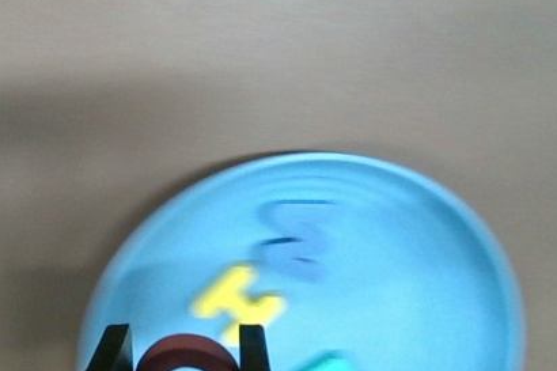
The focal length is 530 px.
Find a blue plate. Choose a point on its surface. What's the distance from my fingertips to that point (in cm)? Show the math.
Where the fingertips would meet: at (184, 349), depth: about 16.4 cm
Blue plate: at (381, 288), depth: about 25.2 cm
Ahead = object depth - fingertip depth = 25.2 - 16.4 = 8.8 cm
Right of the fingertips: about 8.9 cm
Down from the fingertips: about 0.3 cm
Straight-line distance = sqrt(ahead^2 + right^2 + down^2) = sqrt(8.8^2 + 8.9^2 + 0.3^2) = 12.5 cm
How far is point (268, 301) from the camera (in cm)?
24.2
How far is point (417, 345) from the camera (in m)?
0.257
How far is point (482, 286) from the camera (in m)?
0.244
